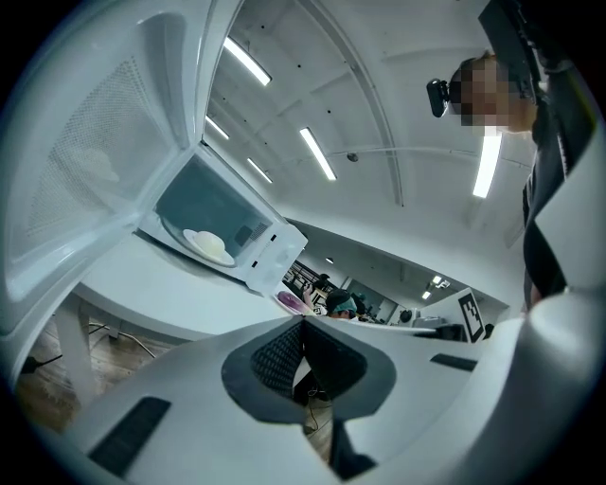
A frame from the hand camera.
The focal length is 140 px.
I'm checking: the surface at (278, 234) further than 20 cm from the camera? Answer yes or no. yes
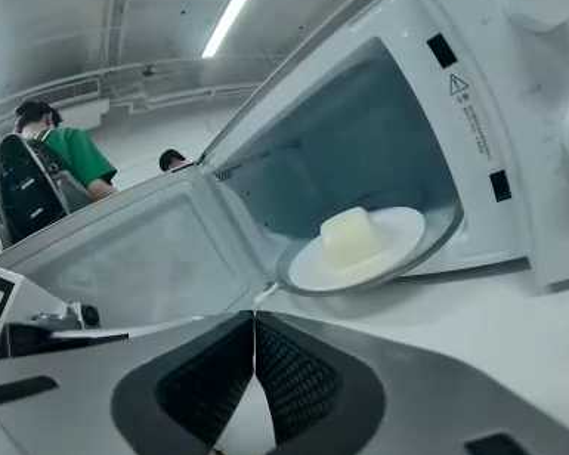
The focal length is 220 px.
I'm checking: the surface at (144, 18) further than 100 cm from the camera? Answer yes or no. yes
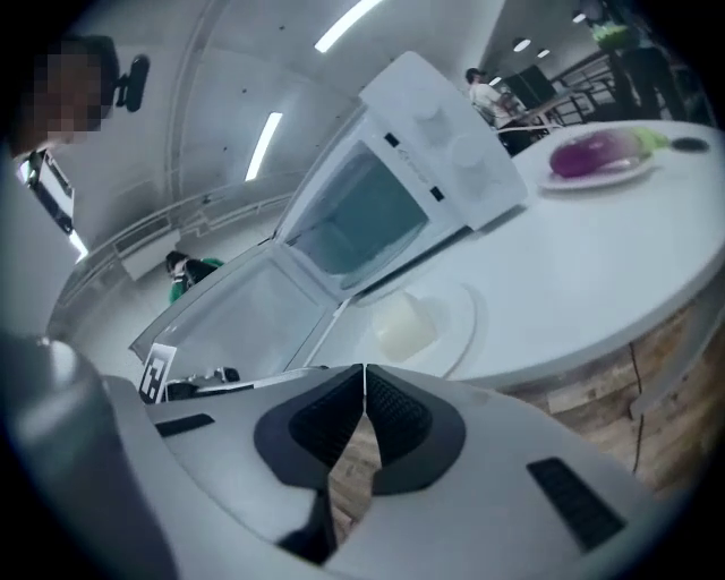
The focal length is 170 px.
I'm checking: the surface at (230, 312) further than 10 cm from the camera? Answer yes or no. yes
